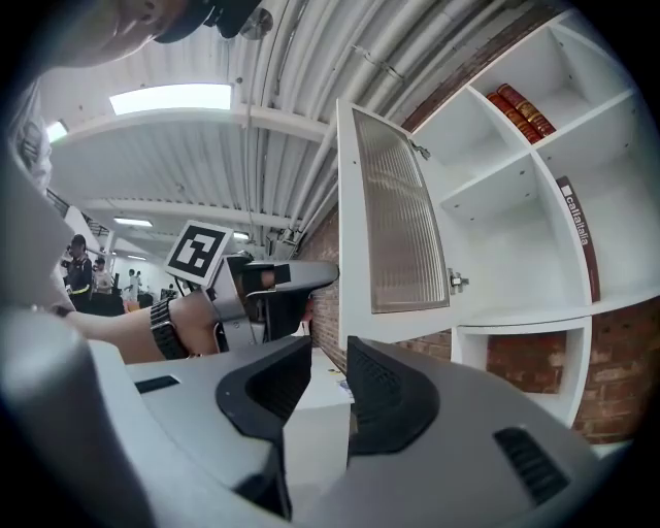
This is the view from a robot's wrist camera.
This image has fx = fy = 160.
**Question:** Ranking the spot at <335, 189> and the door by distance from the camera, which comes out farther? Don't guess: give None if it isn't shown.
**Answer:** The spot at <335, 189>.

